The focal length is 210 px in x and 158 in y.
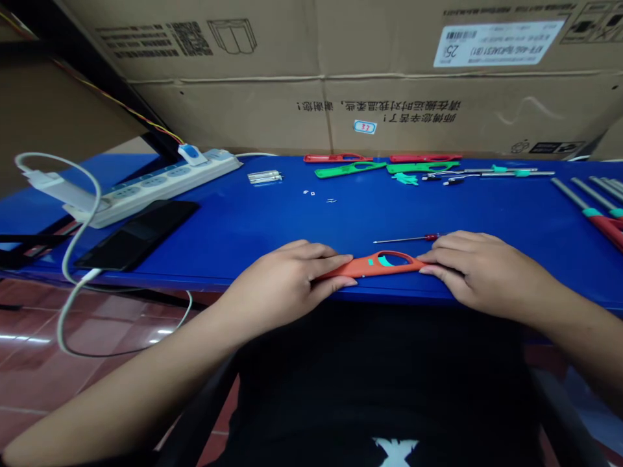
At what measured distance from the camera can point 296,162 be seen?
0.469m

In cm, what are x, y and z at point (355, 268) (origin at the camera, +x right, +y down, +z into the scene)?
(5.4, 5.6, 24.1)

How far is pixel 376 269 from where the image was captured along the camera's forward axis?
23.7 cm

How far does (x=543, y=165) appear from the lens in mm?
348

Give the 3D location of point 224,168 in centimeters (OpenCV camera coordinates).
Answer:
(-16.5, -17.0, 45.2)

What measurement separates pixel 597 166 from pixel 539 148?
0.402 ft

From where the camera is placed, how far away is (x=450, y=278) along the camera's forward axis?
200 millimetres

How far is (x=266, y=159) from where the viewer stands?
0.496 metres

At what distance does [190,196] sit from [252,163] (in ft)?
0.513

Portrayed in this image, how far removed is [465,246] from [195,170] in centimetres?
47.4

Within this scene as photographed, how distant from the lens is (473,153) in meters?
0.385

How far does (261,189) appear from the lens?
1.354ft

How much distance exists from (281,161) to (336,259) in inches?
14.52

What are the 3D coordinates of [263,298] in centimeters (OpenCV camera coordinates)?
(-3.8, 7.2, 18.3)

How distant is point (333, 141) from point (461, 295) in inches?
17.27

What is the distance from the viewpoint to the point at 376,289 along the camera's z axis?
0.771ft

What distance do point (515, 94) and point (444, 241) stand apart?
36.1cm

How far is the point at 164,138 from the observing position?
52.1 centimetres
